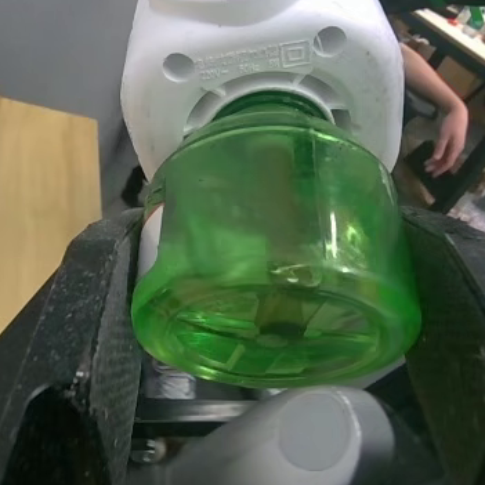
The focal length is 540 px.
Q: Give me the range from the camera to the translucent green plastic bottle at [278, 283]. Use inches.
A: 2.7in.
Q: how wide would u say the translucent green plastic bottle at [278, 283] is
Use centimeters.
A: 3.6cm.
